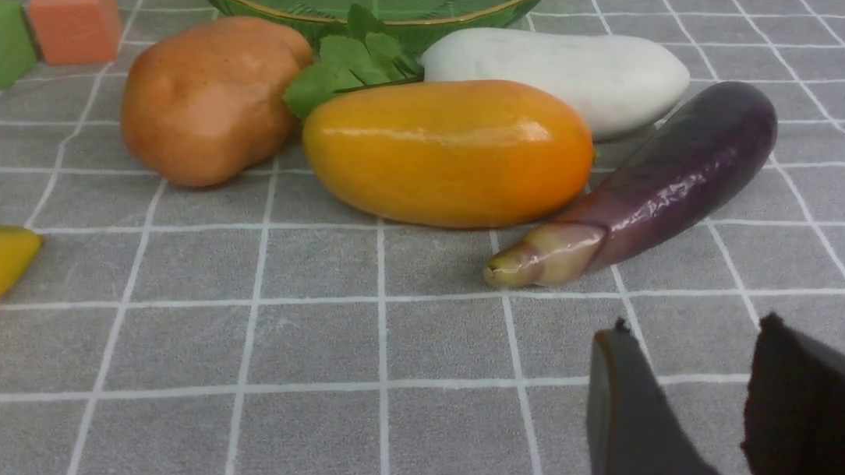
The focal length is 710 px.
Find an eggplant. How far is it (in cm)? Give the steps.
Pixel: (701, 158)
Edge pixels: (613, 172), (667, 239)
Size in the image = sqrt((667 - 613)**2 + (239 - 172)**2) = 86 px
Physical size ~ 3.4 cm
Distance from the camera = focal length * physical size / size in the image = 710 * 3.4 / 86 = 28.1 cm
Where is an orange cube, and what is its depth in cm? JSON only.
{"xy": [73, 12], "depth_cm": 36.7}
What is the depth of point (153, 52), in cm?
29.6
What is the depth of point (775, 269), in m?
0.295
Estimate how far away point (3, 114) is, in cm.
34.9
